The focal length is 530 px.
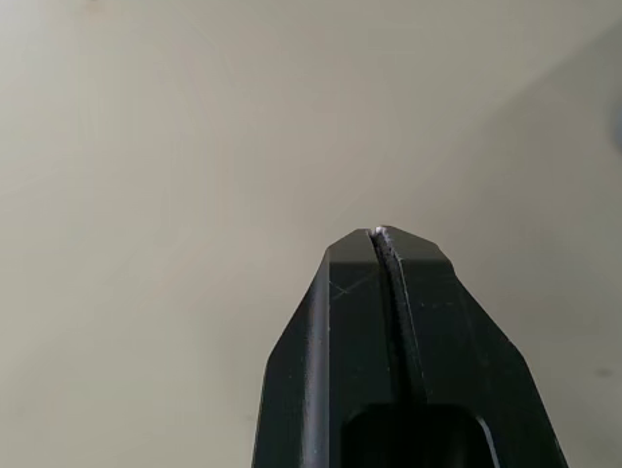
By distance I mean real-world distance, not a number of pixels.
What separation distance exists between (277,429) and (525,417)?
2.8 cm

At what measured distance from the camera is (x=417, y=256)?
0.077 metres

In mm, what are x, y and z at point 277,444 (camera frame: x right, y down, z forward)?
(-4, 23, 59)

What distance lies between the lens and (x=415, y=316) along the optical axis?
0.219 ft

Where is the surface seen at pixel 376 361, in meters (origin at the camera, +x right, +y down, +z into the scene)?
(0.008, 0.015, 0.062)

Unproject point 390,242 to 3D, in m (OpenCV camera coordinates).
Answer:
(0.013, 0.001, 0.083)

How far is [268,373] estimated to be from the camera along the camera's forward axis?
6.7 cm

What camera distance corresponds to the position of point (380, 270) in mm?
75

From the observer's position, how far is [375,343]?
0.208 ft

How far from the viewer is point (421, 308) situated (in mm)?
68

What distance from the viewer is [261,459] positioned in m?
0.059

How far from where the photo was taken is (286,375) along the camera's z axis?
2.56 inches

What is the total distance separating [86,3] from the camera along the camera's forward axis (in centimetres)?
23.2
